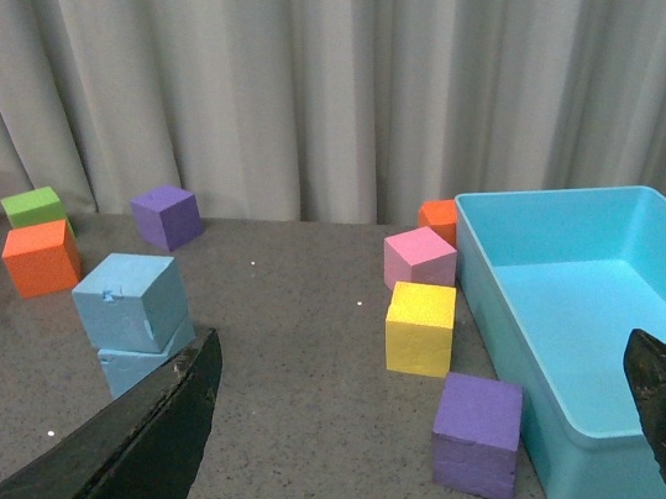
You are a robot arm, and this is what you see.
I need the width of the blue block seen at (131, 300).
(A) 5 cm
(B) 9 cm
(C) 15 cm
(B)
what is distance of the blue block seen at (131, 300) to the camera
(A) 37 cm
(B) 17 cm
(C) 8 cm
(A)
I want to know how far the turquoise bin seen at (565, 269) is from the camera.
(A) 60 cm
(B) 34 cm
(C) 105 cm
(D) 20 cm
(A)
